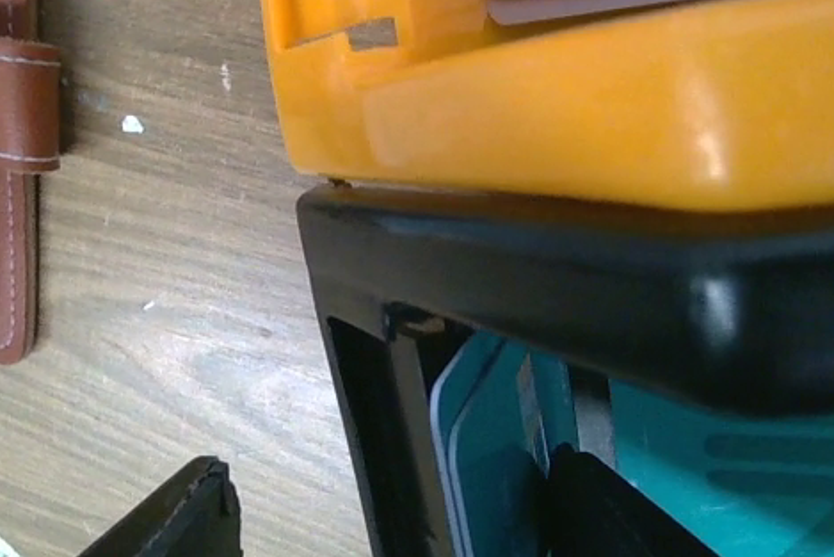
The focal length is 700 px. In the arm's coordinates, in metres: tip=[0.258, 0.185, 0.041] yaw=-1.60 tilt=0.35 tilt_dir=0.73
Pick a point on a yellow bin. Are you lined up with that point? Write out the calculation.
Yellow bin: at (801, 95)
Where the gripper would land: (393, 493)
Gap right in the image ~ 0.032 m
Gap up in the image ~ 0.052 m
Image right, in the arm's axes = (cos(yaw), sin(yaw)) = (cos(-1.60), sin(-1.60)) = (-0.029, -1.000)
Image up, in the arm's axes = (-sin(yaw), cos(yaw)) = (1.000, -0.029)
Move = gap right * image right + gap up * image up = 0.032 * (-0.029, -1.000) + 0.052 * (1.000, -0.029) = (0.051, -0.034) m
Goal = tip + move = (0.258, 0.185) + (0.051, -0.034) = (0.309, 0.151) m
Length of the move = sqrt(0.051**2 + (-0.034)**2) = 0.061 m
Lined up (within 0.02 m)? 0.061 >= 0.02, so no
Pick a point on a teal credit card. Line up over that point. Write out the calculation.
Teal credit card: at (833, 509)
Where the gripper would land: (393, 493)
Gap right in the image ~ 0.059 m
Gap up in the image ~ -0.003 m
Image right, in the arm's axes = (cos(yaw), sin(yaw)) = (cos(-1.60), sin(-1.60)) = (-0.029, -1.000)
Image up, in the arm's axes = (-sin(yaw), cos(yaw)) = (1.000, -0.029)
Move = gap right * image right + gap up * image up = 0.059 * (-0.029, -1.000) + (-0.003) * (1.000, -0.029) = (-0.005, -0.059) m
Goal = tip + move = (0.258, 0.185) + (-0.005, -0.059) = (0.253, 0.126) m
Length of the move = sqrt((-0.005)**2 + (-0.059)**2) = 0.059 m
Lined up before the move (within 0.02 m)? 0.059 >= 0.02, so no
